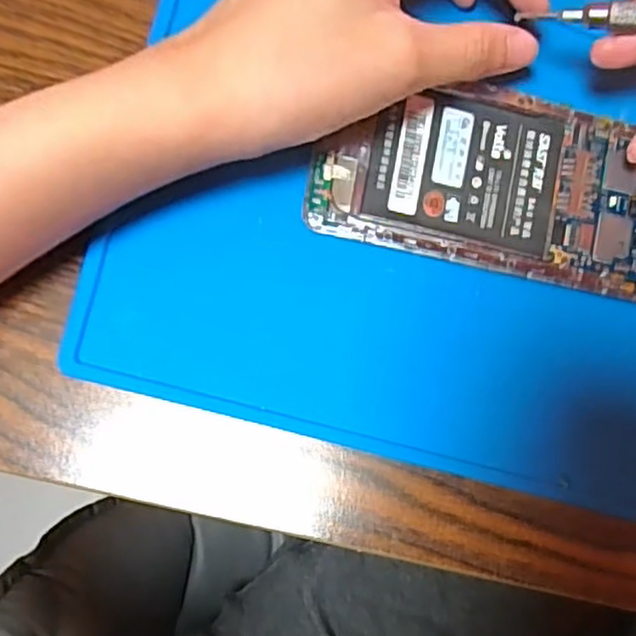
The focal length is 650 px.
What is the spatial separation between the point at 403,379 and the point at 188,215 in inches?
3.90

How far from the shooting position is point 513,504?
9.34 inches

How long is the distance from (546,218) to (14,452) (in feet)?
0.708

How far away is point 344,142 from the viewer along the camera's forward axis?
0.266 meters

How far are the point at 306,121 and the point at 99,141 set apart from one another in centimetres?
6.2

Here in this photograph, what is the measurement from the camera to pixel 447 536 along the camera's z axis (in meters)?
0.237

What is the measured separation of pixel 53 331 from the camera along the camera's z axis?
26.1cm

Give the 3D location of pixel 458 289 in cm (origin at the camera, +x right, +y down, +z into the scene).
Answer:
(5.6, -0.9, 25.4)

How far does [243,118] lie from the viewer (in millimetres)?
227

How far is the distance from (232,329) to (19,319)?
0.074 meters

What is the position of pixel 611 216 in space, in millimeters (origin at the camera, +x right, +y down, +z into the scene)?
(118, -40, 254)

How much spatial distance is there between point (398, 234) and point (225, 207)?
6.5 centimetres

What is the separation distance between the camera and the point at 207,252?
0.862 feet

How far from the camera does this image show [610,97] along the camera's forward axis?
10.75 inches

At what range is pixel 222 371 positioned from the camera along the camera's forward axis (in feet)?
0.841

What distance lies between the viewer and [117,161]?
0.734ft

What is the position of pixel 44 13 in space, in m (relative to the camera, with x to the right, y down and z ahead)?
(-0.093, -0.104, 0.287)
